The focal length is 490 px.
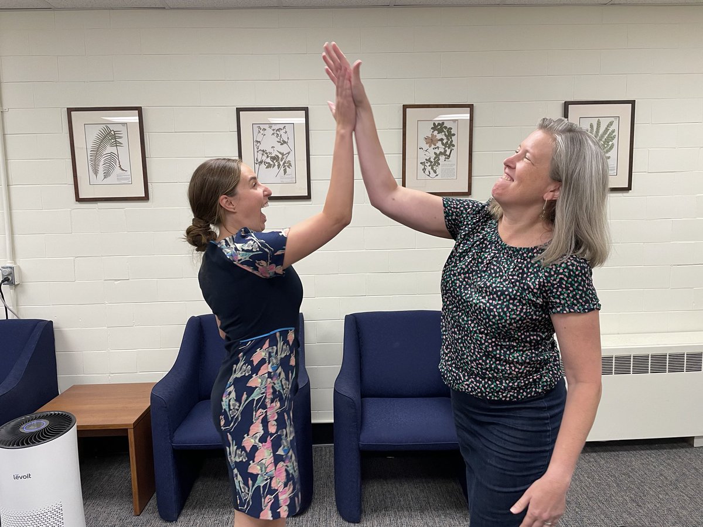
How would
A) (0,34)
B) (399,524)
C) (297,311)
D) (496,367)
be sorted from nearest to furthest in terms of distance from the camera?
(496,367), (297,311), (399,524), (0,34)

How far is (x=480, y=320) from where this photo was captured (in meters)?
1.25

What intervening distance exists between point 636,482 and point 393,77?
8.73ft

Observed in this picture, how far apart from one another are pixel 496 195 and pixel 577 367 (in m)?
0.48

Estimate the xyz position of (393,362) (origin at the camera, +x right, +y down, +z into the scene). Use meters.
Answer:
(0.24, 0.58, 2.87)

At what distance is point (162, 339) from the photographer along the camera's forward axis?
3.07 metres

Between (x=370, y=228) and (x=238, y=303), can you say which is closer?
(x=238, y=303)

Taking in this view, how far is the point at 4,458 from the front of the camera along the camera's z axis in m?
1.97

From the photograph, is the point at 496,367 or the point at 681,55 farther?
the point at 681,55

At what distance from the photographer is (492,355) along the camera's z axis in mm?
1260

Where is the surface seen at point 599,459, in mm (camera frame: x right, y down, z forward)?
(1468, 1166, 2928)

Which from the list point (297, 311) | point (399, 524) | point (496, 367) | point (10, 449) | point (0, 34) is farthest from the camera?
point (0, 34)

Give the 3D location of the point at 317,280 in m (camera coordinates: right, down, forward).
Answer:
(-0.21, 0.10, 3.07)

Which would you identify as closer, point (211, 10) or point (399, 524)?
point (399, 524)

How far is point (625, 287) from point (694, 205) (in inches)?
25.7

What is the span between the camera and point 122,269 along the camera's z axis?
301cm

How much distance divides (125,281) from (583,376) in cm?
268

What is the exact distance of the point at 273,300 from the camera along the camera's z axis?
1.49 m

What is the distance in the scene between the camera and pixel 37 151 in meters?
2.89

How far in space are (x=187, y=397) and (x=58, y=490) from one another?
720 millimetres

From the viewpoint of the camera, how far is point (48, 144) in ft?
9.48

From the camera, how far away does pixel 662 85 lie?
300 cm

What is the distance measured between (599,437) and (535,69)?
225 cm
